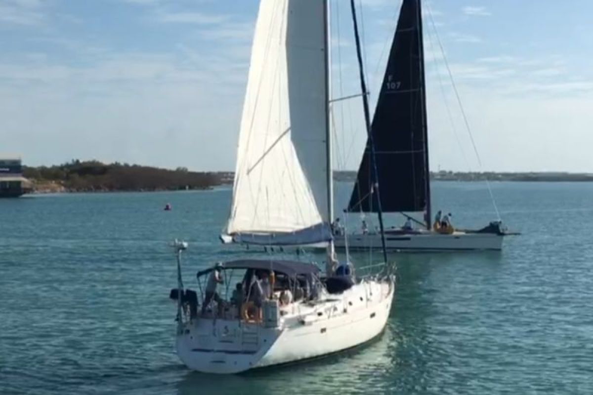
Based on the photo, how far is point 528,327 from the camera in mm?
33781

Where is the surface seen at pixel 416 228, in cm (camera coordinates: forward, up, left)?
(6081, -183, -709)

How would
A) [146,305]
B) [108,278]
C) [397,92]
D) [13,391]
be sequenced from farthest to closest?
[397,92]
[108,278]
[146,305]
[13,391]

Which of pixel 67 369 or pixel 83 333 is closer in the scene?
pixel 67 369

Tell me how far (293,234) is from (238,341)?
4.77 meters

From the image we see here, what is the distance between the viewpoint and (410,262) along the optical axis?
53.5 m

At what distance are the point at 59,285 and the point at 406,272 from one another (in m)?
16.4

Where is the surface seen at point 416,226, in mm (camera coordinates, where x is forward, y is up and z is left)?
(68750, -1934, -8018)

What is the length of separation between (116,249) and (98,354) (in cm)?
3890

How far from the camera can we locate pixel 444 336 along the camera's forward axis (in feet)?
105

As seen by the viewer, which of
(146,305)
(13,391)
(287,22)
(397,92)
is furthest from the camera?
(397,92)

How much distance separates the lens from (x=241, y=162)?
2805 cm

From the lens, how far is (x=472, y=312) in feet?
121

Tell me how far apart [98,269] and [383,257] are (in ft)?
48.7

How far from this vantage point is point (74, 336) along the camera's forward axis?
1248 inches

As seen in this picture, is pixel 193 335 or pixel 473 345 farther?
pixel 473 345

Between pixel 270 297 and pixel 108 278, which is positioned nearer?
pixel 270 297

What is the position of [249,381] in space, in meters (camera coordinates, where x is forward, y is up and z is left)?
(24.95, -4.47, 1.15)

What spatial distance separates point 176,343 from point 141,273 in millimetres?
24876

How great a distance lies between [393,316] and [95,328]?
404 inches

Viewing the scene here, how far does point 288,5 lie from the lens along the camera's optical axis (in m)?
29.3

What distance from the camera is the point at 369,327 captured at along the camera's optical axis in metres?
29.2

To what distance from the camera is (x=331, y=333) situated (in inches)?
1061
